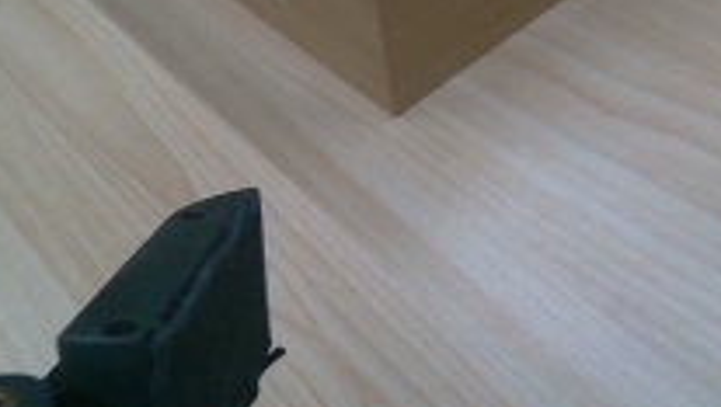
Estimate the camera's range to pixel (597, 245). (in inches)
7.6 in
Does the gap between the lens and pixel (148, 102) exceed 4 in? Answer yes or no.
Yes
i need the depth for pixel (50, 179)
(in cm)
23.7 cm
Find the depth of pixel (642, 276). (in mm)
186 mm
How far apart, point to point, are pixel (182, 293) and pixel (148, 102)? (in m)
0.188 m
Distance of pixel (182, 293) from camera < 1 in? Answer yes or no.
No
